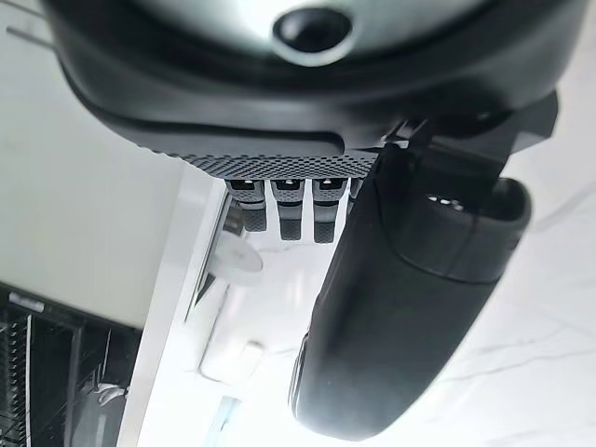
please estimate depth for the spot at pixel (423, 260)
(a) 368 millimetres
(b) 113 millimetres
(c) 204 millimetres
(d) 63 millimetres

d

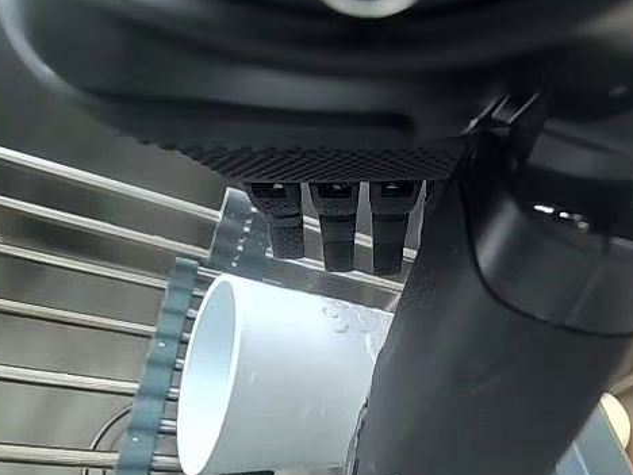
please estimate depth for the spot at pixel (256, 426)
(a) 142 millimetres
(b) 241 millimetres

a

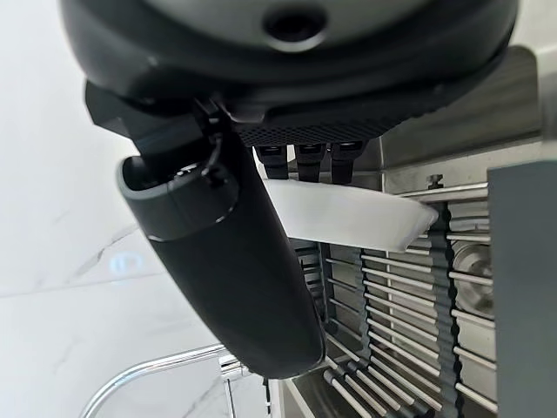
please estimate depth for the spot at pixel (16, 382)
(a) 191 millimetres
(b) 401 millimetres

b

